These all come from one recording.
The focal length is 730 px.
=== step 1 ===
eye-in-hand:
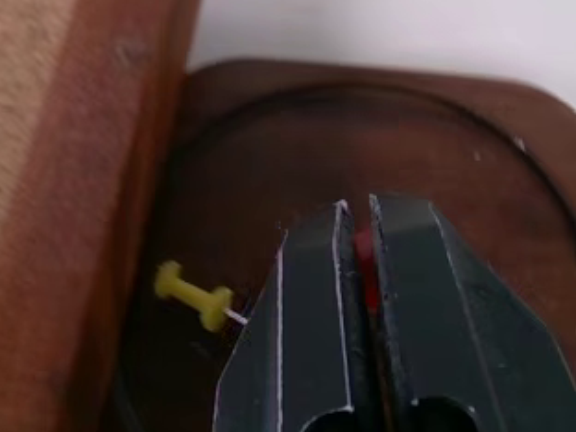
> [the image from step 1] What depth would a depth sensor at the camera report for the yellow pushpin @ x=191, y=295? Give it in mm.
Approx. 128 mm.
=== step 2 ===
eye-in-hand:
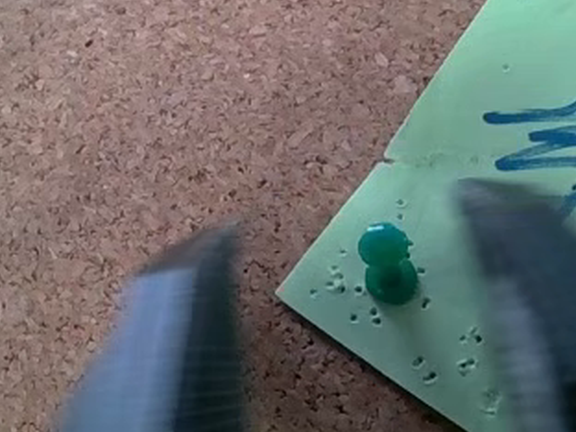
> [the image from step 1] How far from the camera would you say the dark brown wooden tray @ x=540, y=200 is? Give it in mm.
Approx. 141 mm.
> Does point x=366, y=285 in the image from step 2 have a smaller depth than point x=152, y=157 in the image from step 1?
Yes.
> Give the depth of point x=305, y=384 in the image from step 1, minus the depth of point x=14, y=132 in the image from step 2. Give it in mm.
-70 mm.
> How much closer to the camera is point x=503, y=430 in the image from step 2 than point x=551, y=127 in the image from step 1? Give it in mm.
46 mm.
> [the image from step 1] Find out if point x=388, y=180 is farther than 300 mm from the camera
No.
